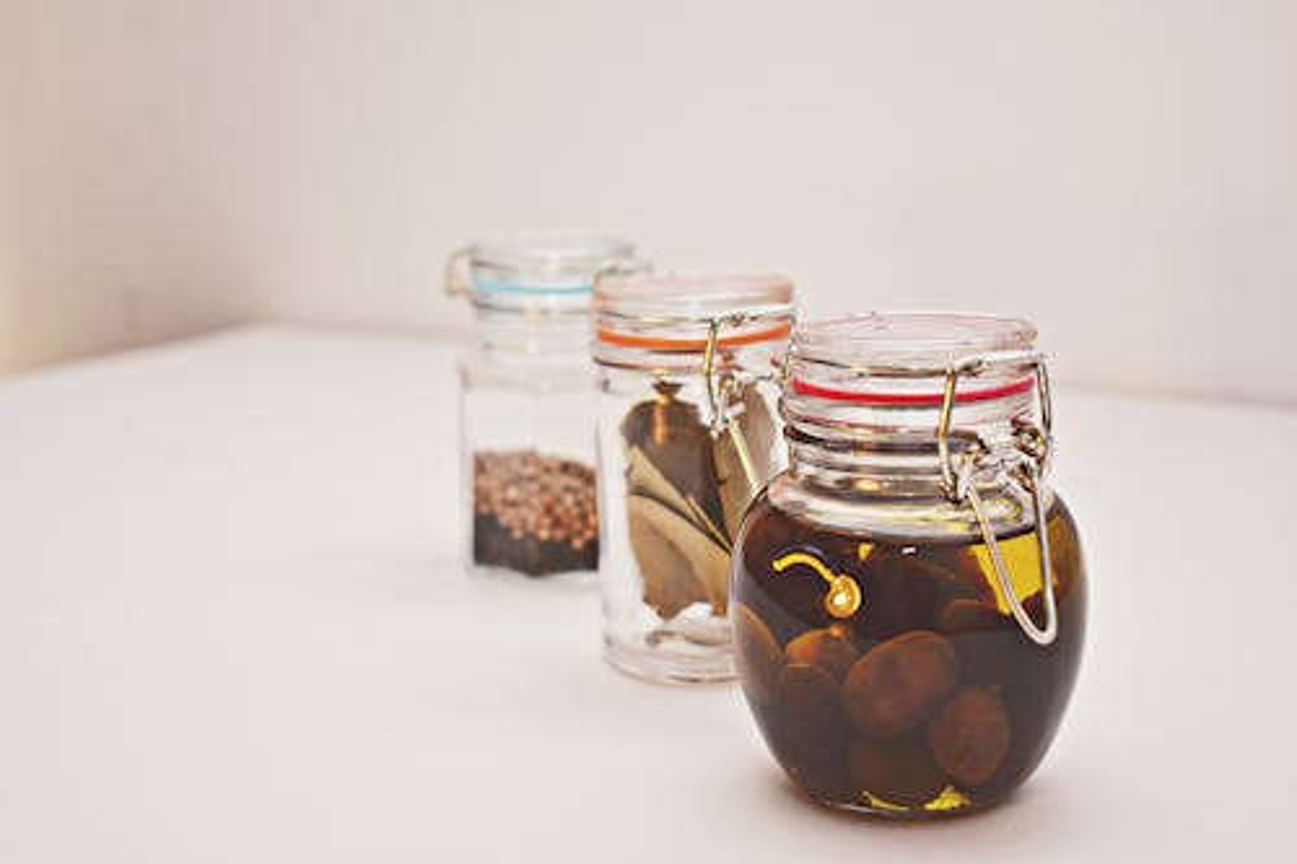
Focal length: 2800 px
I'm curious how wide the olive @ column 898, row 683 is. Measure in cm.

1.8 cm.

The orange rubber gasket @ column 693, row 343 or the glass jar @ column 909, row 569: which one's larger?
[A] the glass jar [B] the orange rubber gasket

[A]

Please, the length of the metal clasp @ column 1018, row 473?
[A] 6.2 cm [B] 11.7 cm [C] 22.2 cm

[A]

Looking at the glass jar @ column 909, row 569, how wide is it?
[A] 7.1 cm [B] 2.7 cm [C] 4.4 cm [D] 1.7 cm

[A]

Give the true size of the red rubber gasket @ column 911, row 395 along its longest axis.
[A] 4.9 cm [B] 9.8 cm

[A]

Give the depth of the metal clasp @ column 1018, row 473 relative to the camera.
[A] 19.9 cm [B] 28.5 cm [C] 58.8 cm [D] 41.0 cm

[C]

